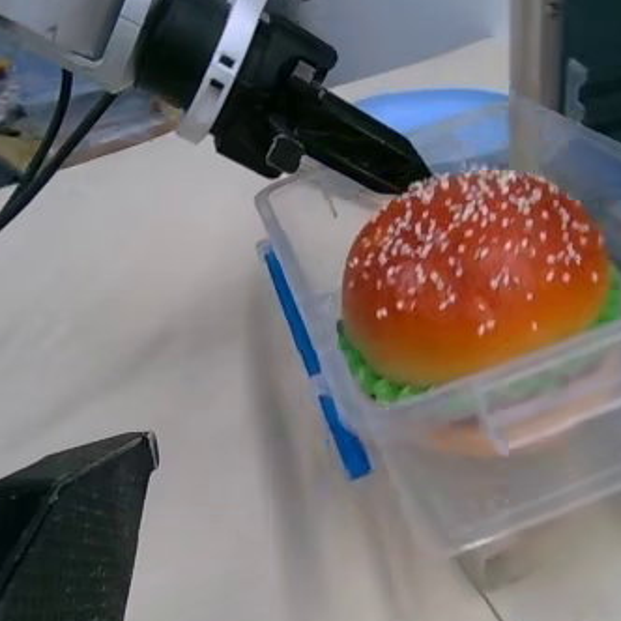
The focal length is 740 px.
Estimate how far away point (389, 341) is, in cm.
22.8
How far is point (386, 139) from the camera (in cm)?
31.4
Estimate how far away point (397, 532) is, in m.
0.285
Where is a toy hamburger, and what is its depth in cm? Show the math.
Location: (477, 270)
Endpoints: (342, 314), (597, 226)
Size in the image = √((597 - 342)² + (314 - 226)²) = 270 px
Physical size ≈ 8.5 cm
Distance = focal length · physical size / size in the image = 740 · 8.5 / 270 = 23.3 cm
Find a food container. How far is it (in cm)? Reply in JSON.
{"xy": [565, 419], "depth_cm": 20.5}
